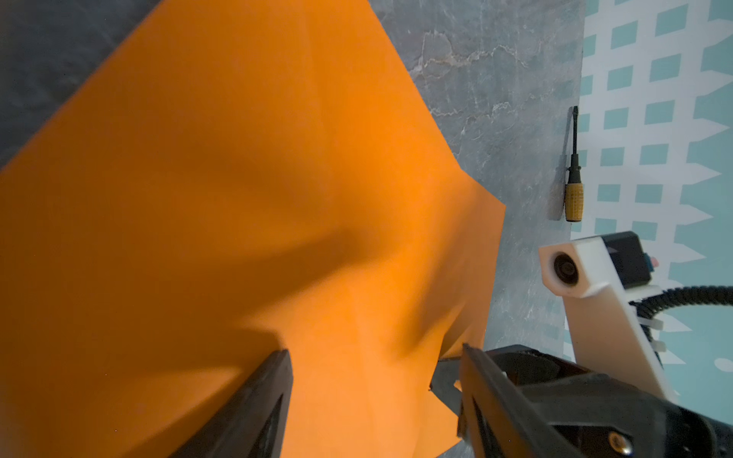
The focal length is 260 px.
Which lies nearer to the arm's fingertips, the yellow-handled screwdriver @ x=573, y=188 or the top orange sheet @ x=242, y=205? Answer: the top orange sheet
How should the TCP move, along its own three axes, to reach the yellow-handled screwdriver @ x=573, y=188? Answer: 30.8 cm to the right / 4.4 cm down / 30.5 cm forward
